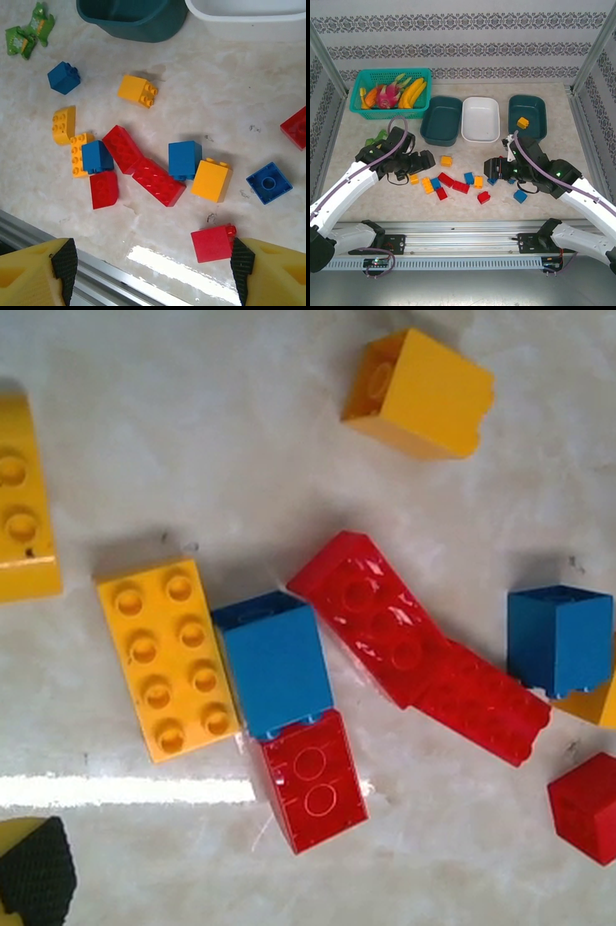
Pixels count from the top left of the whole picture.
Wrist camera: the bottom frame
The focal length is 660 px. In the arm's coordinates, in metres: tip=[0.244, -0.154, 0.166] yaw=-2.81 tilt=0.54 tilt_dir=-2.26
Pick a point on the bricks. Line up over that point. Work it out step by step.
Bricks: at (317, 781)
Where the gripper would land: (155, 653)
Gap right in the image: about 0.056 m
Gap up in the image: about -0.053 m
Image right, in the arm's axes = (cos(yaw), sin(yaw)) = (cos(-2.81), sin(-2.81)) = (-0.946, -0.326)
Image up, in the arm's axes = (-sin(yaw), cos(yaw)) = (0.326, -0.946)
Move = gap right * image right + gap up * image up = 0.056 * (-0.946, -0.326) + (-0.053) * (0.326, -0.946) = (-0.070, 0.032) m
New position = tip + move = (0.244, -0.154) + (-0.070, 0.032) = (0.174, -0.122) m
Distance to move = sqrt((-0.070)^2 + 0.032^2) = 0.077 m
Already lined up (within 0.02 m)? 0.077 >= 0.02, so no
